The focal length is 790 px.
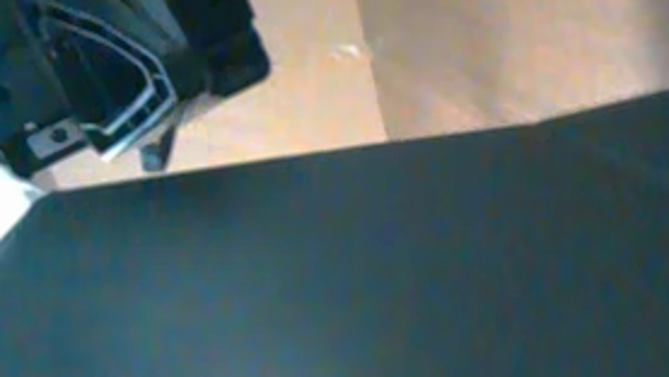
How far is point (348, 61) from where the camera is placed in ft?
3.265

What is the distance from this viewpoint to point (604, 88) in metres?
0.407

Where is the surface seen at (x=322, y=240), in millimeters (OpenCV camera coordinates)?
(-2, 13, 205)

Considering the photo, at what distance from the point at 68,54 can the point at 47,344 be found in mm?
119

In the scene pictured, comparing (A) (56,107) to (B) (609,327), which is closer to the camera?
(B) (609,327)

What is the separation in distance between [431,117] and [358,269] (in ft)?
2.011

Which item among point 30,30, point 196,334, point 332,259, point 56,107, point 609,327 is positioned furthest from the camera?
point 56,107

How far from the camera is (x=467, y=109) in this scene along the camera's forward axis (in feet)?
2.162

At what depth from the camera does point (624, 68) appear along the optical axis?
38.1 centimetres

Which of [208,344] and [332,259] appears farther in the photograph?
[332,259]

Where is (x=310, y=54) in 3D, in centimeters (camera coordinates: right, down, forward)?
(-2.7, -16.6, 98.5)

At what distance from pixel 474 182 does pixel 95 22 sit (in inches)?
4.65

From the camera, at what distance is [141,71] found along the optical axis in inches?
9.68

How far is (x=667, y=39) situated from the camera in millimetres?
337

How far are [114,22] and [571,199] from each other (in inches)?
5.32

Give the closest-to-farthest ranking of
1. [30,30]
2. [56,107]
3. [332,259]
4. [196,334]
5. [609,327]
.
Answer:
1. [609,327]
2. [196,334]
3. [332,259]
4. [30,30]
5. [56,107]

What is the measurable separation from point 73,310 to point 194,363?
0.154 feet

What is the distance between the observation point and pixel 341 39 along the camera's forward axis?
3.230ft

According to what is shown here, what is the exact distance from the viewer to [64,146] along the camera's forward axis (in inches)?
11.34

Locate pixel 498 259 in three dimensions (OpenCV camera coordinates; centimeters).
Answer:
(3.8, 1.6, 17.8)

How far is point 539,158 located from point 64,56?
0.512 feet

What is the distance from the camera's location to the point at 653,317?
14.4 centimetres
